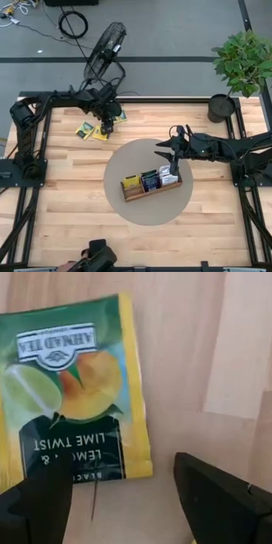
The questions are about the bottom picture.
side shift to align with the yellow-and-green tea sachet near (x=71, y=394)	left by 0.9 inches
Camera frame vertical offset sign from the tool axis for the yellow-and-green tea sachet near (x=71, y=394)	up
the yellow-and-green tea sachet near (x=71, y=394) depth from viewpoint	4.2 inches
